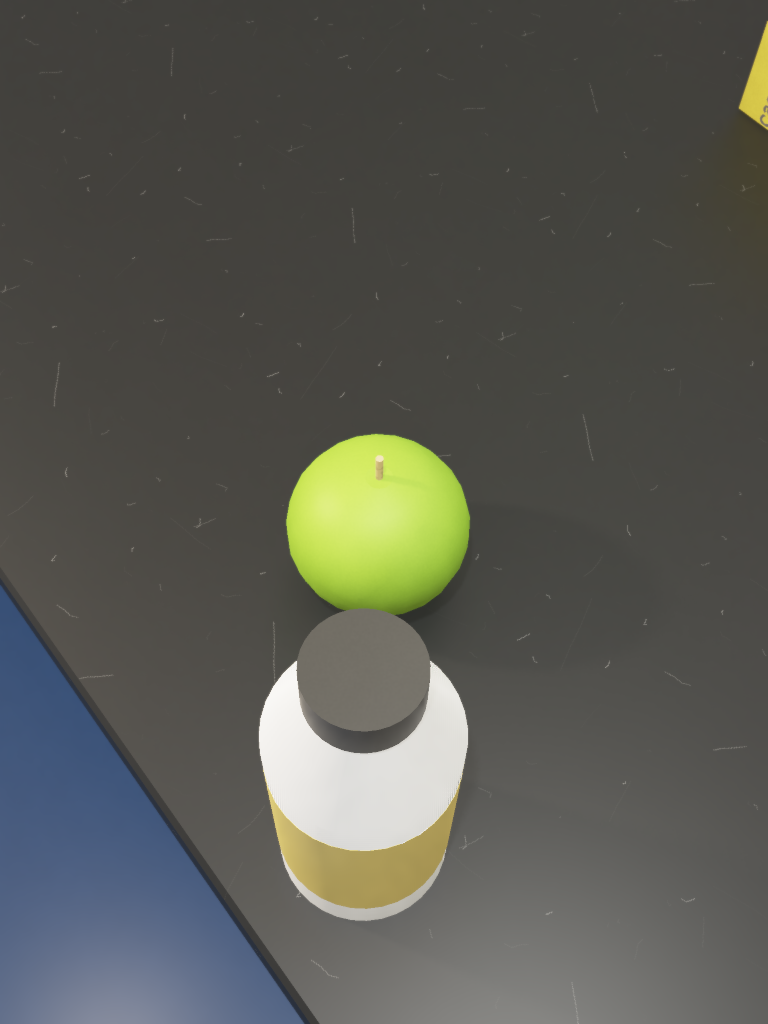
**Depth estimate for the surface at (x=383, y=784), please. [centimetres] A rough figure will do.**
26

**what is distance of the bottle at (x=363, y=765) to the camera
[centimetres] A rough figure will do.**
25

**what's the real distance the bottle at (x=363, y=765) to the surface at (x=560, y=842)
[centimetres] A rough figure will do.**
12

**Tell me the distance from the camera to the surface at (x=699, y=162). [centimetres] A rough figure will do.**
53

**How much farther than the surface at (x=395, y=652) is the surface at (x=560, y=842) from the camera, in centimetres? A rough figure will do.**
10

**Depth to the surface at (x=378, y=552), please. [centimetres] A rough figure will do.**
35

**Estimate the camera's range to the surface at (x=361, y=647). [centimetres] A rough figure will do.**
25

